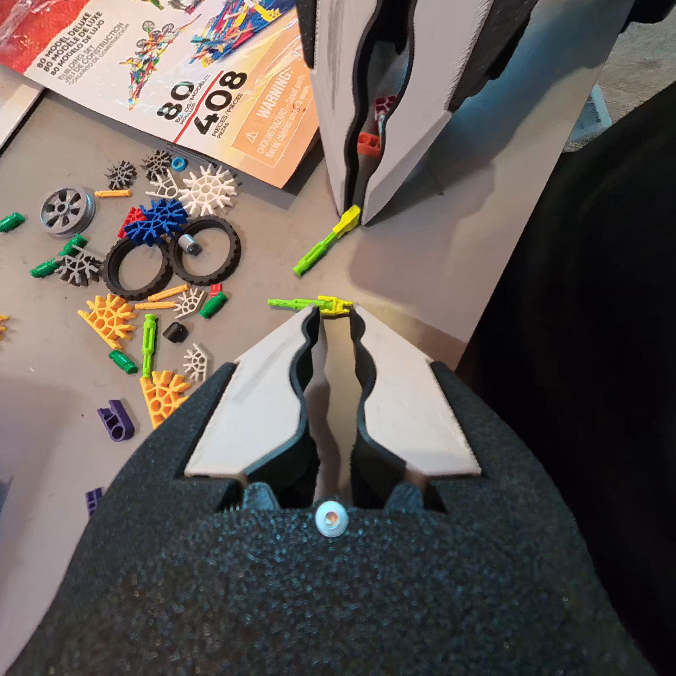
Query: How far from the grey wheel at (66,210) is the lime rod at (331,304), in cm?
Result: 19.5
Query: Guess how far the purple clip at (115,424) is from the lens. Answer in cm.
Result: 15.8
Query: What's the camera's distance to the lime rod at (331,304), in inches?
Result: 6.1
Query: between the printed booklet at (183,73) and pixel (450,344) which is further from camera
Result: printed booklet at (183,73)
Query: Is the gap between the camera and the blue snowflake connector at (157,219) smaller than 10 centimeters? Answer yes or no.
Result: no
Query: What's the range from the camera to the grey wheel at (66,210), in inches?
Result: 7.5
